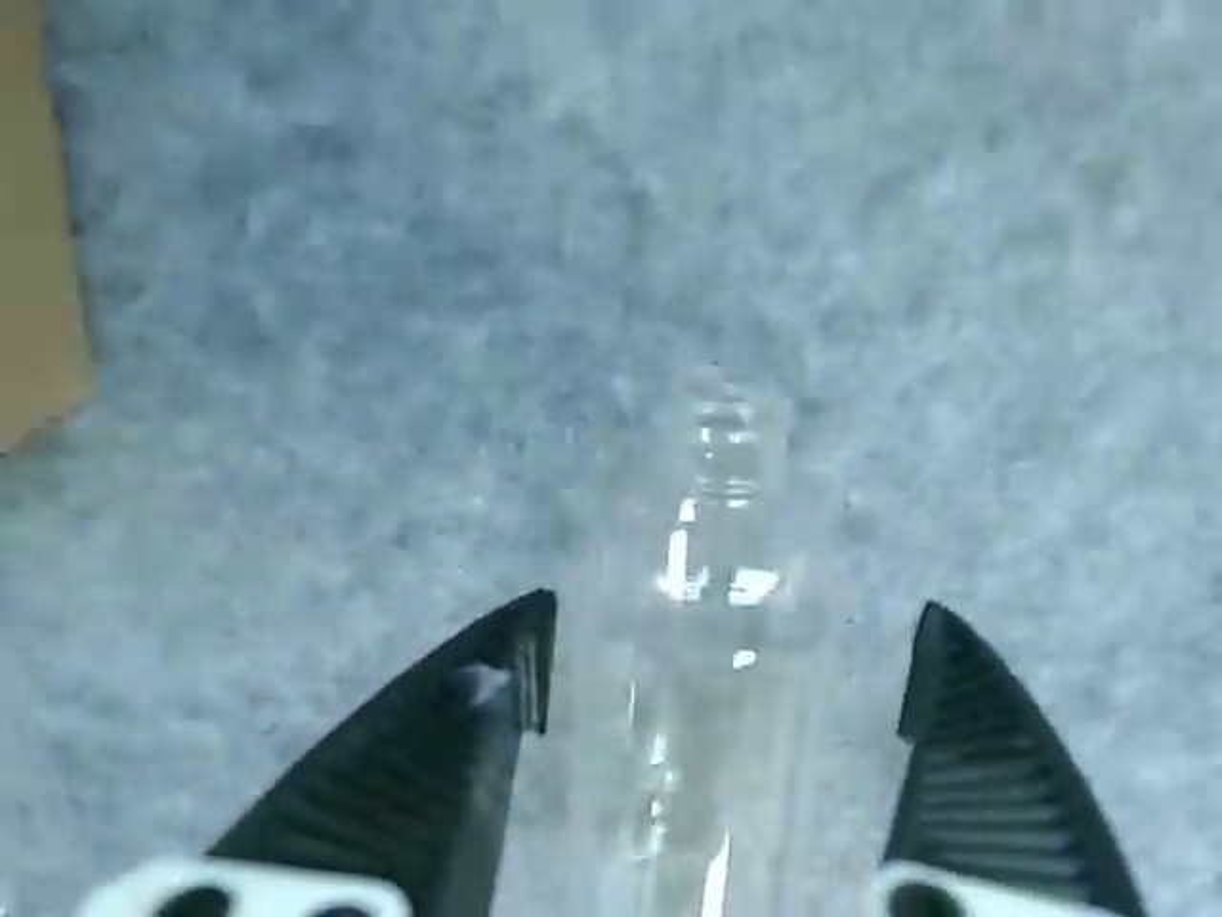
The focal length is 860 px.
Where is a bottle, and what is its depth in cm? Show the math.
Location: (697, 640)
Edge pixels: (576, 640), (820, 644)
Size in pixels = √((820 - 576)² + (644 - 640)²) = 244 px
Physical size ≈ 4.6 cm
Depth = focal length × physical size / size in pixels = 860 × 4.6 / 244 = 16.2 cm
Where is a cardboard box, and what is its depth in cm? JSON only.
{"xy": [44, 354], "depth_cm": 13.0}
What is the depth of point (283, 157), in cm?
12.9
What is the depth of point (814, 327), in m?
0.138
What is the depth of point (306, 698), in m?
0.168
